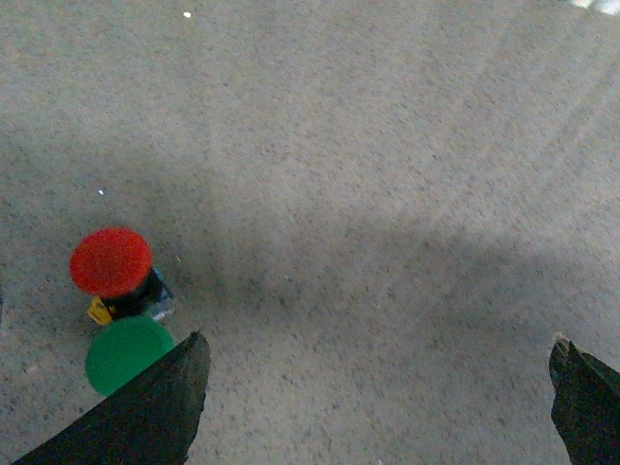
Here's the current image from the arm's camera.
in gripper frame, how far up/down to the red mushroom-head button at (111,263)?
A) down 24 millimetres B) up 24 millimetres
A
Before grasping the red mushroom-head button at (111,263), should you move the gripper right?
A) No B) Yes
A
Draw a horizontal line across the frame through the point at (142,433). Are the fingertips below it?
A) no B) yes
A
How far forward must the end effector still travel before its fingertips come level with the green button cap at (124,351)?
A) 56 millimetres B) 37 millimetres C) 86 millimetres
A
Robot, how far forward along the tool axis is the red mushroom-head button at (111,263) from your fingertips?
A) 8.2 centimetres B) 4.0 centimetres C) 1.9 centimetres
A
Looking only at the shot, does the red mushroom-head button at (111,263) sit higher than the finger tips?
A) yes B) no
A
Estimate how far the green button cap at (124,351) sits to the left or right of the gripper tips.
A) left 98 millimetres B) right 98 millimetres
A
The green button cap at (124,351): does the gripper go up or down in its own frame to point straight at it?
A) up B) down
B
